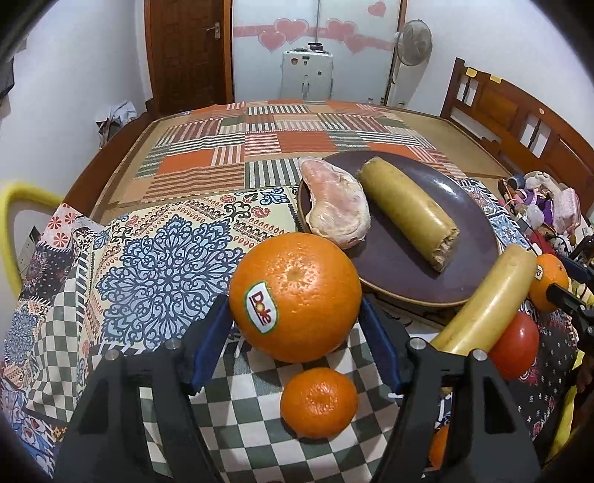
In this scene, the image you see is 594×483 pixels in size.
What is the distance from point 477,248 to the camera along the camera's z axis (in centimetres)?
16.0

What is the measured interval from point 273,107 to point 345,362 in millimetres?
1088

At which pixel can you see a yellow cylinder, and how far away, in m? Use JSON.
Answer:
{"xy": [408, 211], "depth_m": 0.157}

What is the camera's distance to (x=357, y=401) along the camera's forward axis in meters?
0.084

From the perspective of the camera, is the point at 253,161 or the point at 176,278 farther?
the point at 253,161

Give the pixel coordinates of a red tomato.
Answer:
(516, 345)

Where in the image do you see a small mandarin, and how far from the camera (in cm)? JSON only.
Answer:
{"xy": [319, 403], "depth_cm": 7.8}

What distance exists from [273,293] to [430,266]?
0.127 meters

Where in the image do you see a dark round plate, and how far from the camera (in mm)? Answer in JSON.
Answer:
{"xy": [449, 271], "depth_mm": 149}

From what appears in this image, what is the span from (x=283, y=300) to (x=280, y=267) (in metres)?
0.015

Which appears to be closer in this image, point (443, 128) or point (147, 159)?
point (147, 159)

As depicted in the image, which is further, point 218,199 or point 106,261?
point 218,199

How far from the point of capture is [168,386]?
0.162 ft

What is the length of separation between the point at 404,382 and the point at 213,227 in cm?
17.9

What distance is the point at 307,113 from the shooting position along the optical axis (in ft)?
2.939

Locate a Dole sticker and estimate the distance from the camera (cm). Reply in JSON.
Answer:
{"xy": [261, 308], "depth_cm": 9.0}

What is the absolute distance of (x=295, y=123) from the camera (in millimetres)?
803

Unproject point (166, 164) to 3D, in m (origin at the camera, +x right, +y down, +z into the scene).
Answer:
(-0.408, -0.232, 0.599)

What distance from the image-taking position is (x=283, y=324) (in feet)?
0.284

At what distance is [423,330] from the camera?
129mm

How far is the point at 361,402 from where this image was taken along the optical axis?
101 mm

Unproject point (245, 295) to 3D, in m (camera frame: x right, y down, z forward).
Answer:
(-0.022, 0.024, 0.094)
